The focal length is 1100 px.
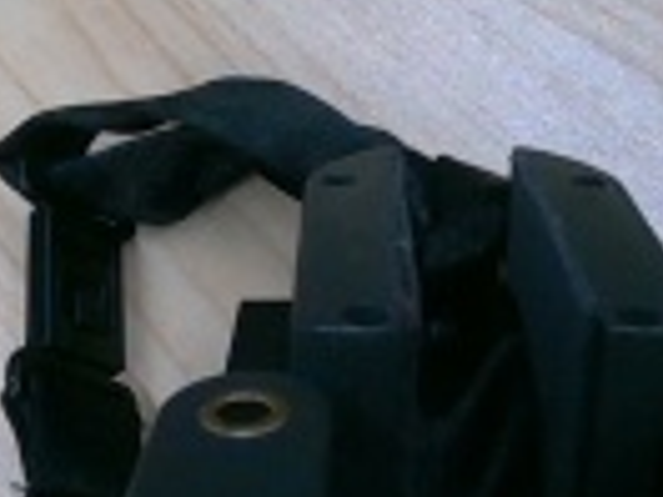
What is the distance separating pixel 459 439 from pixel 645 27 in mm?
58

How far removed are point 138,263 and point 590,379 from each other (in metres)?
0.046

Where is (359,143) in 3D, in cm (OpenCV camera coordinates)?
(0.3, -1.0, 10.5)

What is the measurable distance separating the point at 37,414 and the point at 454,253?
0.128 feet

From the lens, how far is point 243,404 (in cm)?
7.3

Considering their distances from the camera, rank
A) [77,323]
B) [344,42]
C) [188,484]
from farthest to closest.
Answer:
[344,42] > [77,323] > [188,484]

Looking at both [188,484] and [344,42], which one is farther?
[344,42]

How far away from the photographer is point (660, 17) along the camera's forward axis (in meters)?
0.123

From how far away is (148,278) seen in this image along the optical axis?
0.336ft

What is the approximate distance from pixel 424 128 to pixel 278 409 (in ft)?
0.185

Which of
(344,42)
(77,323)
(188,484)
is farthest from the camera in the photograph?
(344,42)

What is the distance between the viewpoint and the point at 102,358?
0.320 feet

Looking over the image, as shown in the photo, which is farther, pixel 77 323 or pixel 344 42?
pixel 344 42

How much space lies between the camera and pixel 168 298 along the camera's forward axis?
10.2cm

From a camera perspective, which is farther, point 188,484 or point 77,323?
point 77,323

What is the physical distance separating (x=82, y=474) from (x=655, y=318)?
0.158 ft

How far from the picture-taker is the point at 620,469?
0.253 feet

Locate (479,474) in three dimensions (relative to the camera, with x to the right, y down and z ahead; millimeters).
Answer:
(12, 18, 90)

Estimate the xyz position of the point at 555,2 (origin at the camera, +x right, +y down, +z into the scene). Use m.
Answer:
(0.026, -0.029, 0.126)

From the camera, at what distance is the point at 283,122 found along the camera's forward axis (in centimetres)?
10.3

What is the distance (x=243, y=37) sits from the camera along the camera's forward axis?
131mm

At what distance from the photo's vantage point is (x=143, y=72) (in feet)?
0.431

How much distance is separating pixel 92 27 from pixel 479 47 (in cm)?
4.8
